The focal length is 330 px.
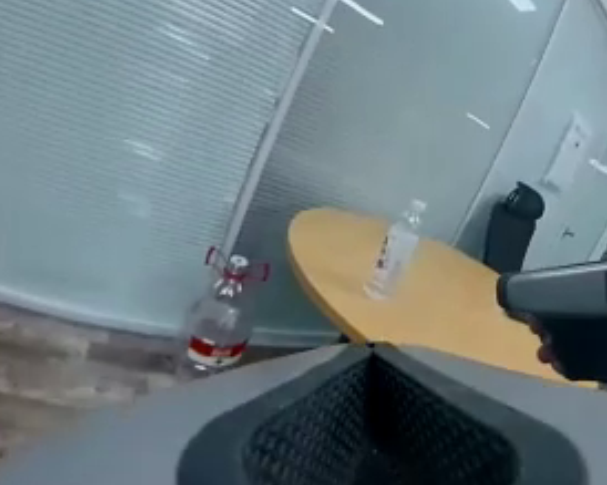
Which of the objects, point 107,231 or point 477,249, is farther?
point 477,249

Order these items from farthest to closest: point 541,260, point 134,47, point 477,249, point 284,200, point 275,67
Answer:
point 541,260 → point 477,249 → point 284,200 → point 275,67 → point 134,47

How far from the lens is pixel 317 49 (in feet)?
3.46

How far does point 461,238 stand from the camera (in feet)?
5.64

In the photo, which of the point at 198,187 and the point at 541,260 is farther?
the point at 541,260

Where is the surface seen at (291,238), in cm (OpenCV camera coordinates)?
(-3.5, -1.2, 95.2)

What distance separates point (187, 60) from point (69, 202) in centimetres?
63.1

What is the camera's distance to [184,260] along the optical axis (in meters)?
1.33

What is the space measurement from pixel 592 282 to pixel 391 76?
123.7cm

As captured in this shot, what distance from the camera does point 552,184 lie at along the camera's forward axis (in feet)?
5.92

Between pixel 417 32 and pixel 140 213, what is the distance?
4.148 feet

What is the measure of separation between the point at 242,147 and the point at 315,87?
13.46 inches

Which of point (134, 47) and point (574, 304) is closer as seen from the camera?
point (574, 304)

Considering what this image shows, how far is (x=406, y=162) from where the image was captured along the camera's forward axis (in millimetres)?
1388

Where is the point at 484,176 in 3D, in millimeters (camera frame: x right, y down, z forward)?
(947, -334, 1569)

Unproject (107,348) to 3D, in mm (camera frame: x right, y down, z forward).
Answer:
(-762, 423, 1253)

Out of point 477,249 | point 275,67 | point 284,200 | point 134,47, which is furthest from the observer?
point 477,249

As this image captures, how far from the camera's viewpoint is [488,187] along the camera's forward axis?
5.286 ft

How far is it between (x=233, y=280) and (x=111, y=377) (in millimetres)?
580

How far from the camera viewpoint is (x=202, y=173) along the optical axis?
1186mm

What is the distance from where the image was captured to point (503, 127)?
1.45m

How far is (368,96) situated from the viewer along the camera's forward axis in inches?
46.97

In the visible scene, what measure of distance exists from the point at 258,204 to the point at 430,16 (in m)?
1.03
